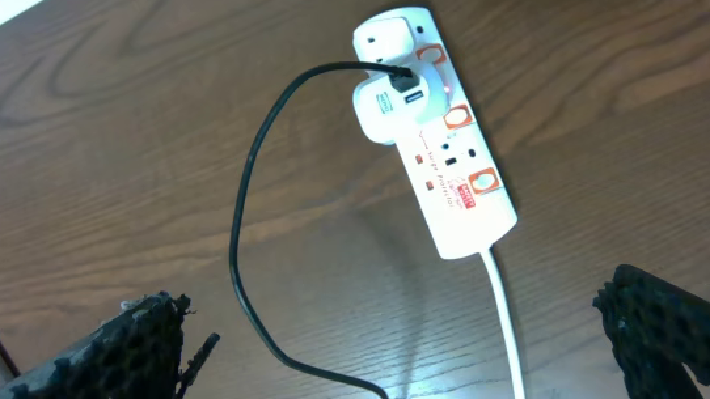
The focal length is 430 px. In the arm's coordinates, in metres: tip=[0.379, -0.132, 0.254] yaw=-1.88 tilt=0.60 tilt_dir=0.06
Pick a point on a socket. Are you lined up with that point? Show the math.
Socket: pixel (440, 157)
Going straight down, the gripper lands at: (453, 245)
Offset right in the picture ≈ -0.009 m
Offset up in the picture ≈ 0.067 m
Picture right, in the arm's axes = (cos(yaw), sin(yaw)) = (cos(-1.88), sin(-1.88)) = (-0.304, -0.953)
Picture up, in the arm's axes = (-sin(yaw), cos(yaw)) = (0.953, -0.304)
Move = offset right × picture right + offset up × picture up = -0.009 × (-0.304, -0.953) + 0.067 × (0.953, -0.304) = (0.067, -0.012) m
New position = tip + move = (0.379, -0.132) + (0.067, -0.012) = (0.446, -0.144) m
Length of the move = √(0.067² + (-0.012)²) = 0.068 m
Lined up (within 0.02 m)? 0.068 ≥ 0.02, so no
